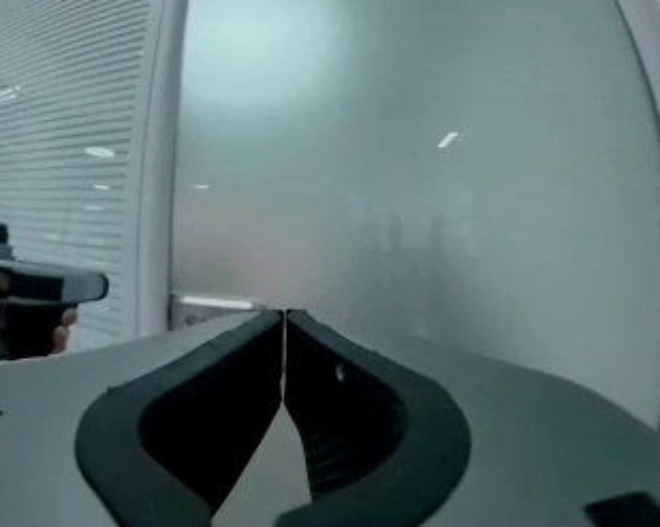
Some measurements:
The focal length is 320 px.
What's the as-the-crow-flies distance from the point at (67,28) to the point at (327,3) (millimetres)? A rough figure will do. Number only.
619
What's the as-the-crow-flies distance from the point at (517,62) to the point at (159,227) (millimetres)? A rough figure will do. Number only.
647
What's the as-the-crow-flies distance from the point at (330,242) to the point at (347,105) (millimetres)? A rough figure will do. Number only.
216
What distance separates the point at (159,227) from the camera (millimetres)? A rough figure will do. Number only.
479
depth from camera for the point at (330,242)
I need it in millimetres. A rough figure will do. Number only.
490
If I'm looking through this camera, how far away is the point at (131,222) (millimetres)? A rough figure will do. Number only.
464
The point at (327,3) is less than 200 millimeters from camera, true? True or false?
false
Depth estimate for the point at (347,105), please. I need it in millimetres. A rough figure will do. Number only.
463
